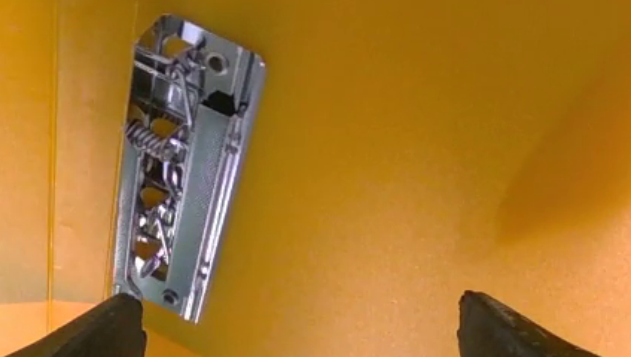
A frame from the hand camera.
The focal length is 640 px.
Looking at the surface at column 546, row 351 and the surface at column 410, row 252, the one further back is the surface at column 410, row 252.
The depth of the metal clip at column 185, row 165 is 0.18 m.
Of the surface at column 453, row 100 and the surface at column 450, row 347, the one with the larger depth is the surface at column 450, row 347.
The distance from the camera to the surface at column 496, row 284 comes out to 0.17 m.
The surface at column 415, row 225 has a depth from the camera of 0.17 m.
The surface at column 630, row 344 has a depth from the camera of 0.17 m.
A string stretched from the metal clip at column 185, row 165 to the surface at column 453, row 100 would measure 0.08 m.
